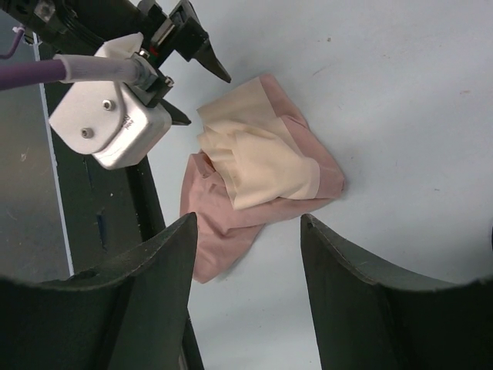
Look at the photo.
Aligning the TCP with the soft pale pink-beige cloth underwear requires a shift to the right.
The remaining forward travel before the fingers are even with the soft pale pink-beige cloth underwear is 98 millimeters.
